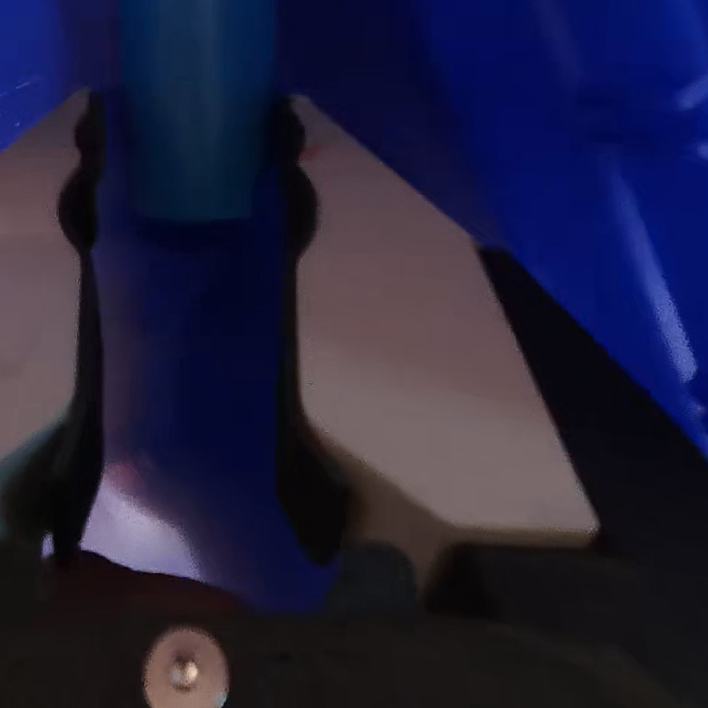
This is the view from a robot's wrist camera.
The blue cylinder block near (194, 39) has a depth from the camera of 0.116 m.
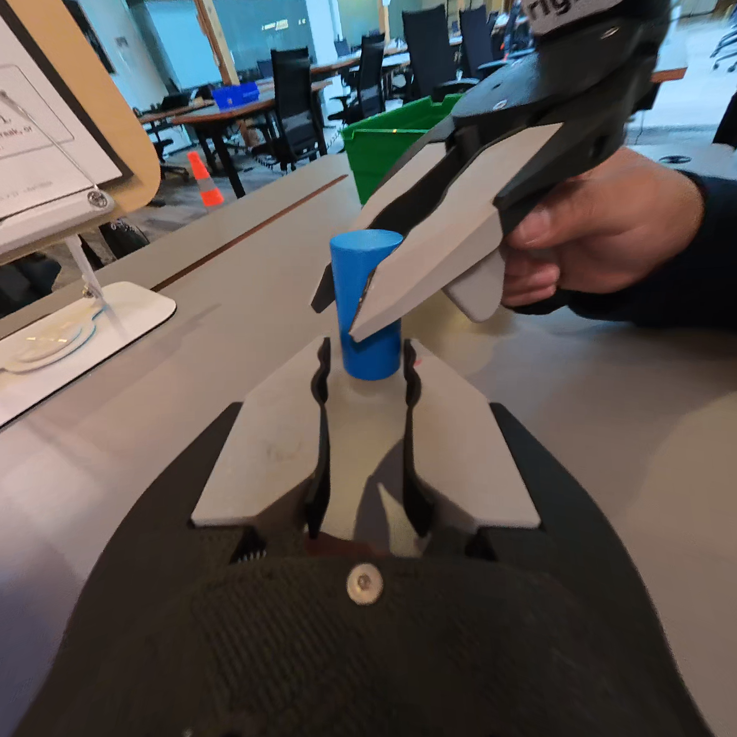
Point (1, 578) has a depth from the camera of 0.178 m.
